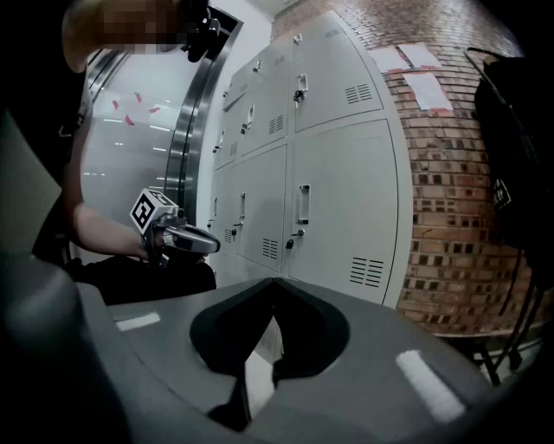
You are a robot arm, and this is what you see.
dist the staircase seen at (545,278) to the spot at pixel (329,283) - Not in the image
